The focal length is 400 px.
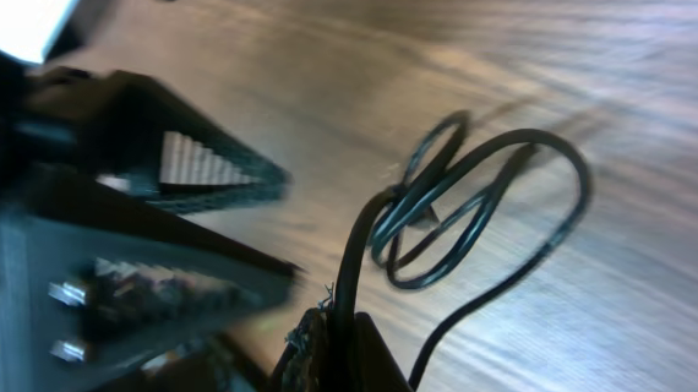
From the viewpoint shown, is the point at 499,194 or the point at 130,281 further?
the point at 499,194

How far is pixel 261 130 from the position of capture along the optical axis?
1.186 ft

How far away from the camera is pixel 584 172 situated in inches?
7.84

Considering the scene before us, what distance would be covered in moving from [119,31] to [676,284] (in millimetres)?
623

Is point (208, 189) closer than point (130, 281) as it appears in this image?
No

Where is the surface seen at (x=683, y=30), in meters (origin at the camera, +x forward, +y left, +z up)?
(0.164, -0.140, 0.070)

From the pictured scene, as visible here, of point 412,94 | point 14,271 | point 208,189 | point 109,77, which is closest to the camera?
point 14,271

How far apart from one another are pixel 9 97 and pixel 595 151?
238 millimetres

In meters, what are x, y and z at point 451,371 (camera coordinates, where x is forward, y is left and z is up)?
(0.279, -0.071, -0.122)

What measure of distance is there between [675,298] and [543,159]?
0.285ft

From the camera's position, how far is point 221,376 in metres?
0.442

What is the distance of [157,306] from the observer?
0.115 meters

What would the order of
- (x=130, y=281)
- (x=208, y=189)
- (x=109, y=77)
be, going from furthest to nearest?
(x=208, y=189) > (x=109, y=77) > (x=130, y=281)

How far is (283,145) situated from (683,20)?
271 mm

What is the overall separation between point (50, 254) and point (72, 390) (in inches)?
1.81

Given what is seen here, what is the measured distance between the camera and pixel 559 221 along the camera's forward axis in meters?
0.212

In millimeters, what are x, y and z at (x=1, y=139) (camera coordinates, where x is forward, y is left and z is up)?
(108, 96, 16)

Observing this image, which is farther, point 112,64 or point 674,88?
point 112,64

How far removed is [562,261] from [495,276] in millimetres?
41

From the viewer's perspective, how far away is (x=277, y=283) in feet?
0.406

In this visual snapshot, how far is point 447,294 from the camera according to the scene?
0.268 m

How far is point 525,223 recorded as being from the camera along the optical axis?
22.4 centimetres

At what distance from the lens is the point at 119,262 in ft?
0.317
